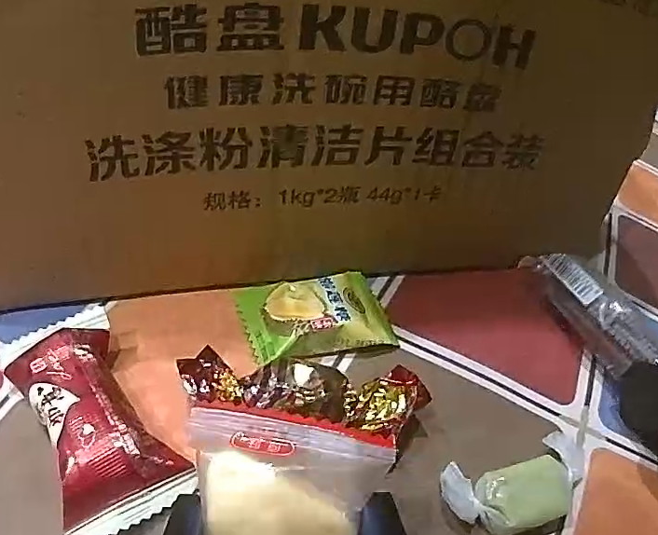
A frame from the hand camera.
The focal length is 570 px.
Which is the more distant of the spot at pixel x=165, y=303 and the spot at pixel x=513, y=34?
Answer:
spot at pixel x=165, y=303
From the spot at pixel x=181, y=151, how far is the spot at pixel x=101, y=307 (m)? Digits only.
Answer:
0.052
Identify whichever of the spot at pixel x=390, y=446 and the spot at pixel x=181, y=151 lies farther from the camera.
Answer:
spot at pixel x=181, y=151
